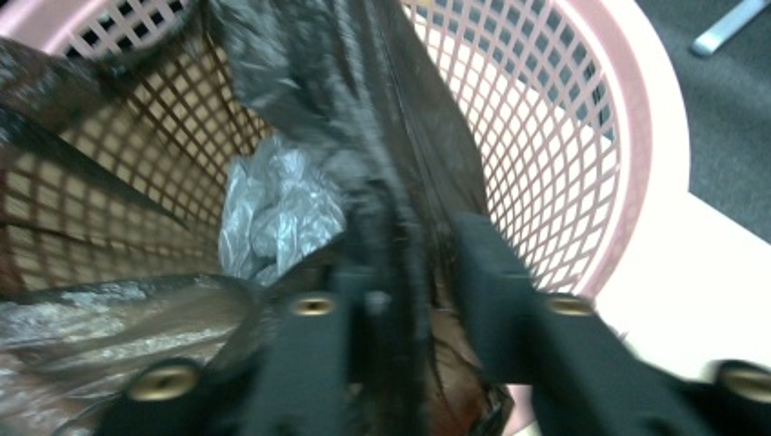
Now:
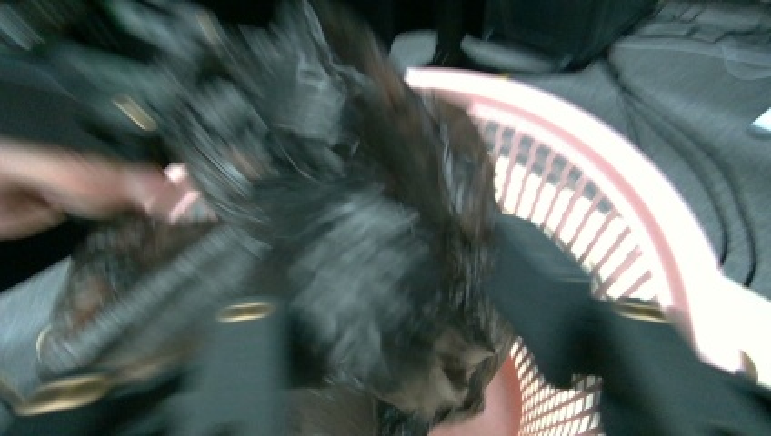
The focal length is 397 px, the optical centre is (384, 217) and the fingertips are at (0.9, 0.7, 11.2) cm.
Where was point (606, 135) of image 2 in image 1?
out of view
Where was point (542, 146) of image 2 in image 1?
out of view
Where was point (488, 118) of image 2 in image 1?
out of view
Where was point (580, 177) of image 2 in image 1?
[560, 21]
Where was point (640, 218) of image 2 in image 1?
[614, 66]
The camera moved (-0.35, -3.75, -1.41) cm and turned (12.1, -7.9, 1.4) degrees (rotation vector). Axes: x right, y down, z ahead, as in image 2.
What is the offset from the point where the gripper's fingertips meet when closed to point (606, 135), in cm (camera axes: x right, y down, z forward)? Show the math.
In image 1: out of view, so can't triangulate
Depth: about 19.6 cm
Right of the camera = (x - centre x) * depth / focal length = (606 - 384) * 19.6 / 397 = 11.0 cm
Down from the camera = (y - centre y) * depth / focal length = (135 - 217) * 19.6 / 397 = -4.0 cm
Offset = (right, down, depth) - fingertips = (11.0, -4.0, 19.6) - (0.9, 0.7, 11.2) = (10.1, -4.7, 8.4) cm
If I closed now, would that point be between the fingertips? no
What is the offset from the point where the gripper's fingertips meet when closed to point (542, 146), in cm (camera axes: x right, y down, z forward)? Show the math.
In image 1: out of view, so can't triangulate
Depth: about 22.6 cm
Right of the camera = (x - centre x) * depth / focal length = (542 - 384) * 22.6 / 397 = 9.0 cm
Down from the camera = (y - centre y) * depth / focal length = (146 - 217) * 22.6 / 397 = -4.0 cm
Offset = (right, down, depth) - fingertips = (9.0, -4.0, 22.6) - (0.9, 0.7, 11.2) = (8.1, -4.7, 11.4) cm
If I closed now, would that point be between the fingertips? no
